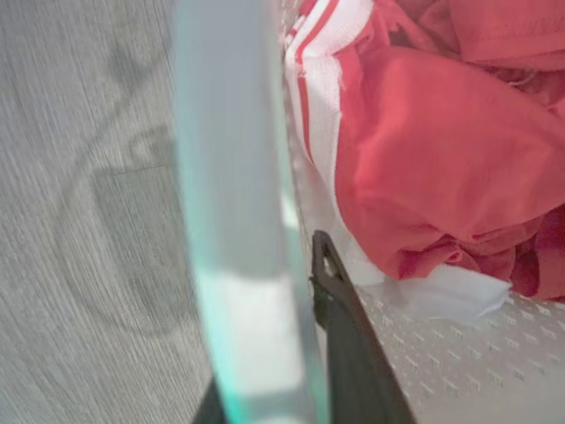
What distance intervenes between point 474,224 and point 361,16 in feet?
0.39

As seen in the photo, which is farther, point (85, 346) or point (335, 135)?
point (85, 346)

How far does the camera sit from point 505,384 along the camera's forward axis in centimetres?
14.0

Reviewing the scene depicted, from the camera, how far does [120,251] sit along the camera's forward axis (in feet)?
0.70

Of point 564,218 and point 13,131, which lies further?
point 13,131

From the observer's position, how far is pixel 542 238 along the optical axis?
0.17m

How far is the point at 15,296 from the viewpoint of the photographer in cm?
21.8

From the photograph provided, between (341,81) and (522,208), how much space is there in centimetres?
11.8

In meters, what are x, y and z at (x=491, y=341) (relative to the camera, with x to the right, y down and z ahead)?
(0.124, 0.078, 0.159)

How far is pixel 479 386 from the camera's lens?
5.59 inches

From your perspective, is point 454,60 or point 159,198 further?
point 159,198

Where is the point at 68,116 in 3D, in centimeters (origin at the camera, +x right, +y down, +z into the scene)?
(-13.1, -5.9, 18.5)

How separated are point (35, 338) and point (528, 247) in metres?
0.36

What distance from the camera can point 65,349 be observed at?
9.19 inches

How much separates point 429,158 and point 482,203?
40 mm

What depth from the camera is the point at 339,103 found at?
0.405 ft

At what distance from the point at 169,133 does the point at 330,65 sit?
0.398 feet

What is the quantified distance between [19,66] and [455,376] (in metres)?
0.30

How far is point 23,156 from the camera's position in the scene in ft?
0.63

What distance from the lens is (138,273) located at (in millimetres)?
221

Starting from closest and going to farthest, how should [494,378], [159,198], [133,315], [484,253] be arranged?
[494,378] < [484,253] < [159,198] < [133,315]

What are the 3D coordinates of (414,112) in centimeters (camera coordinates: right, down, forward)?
(6.2, -4.7, 13.0)

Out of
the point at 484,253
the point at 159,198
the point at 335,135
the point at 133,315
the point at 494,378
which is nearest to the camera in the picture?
the point at 335,135
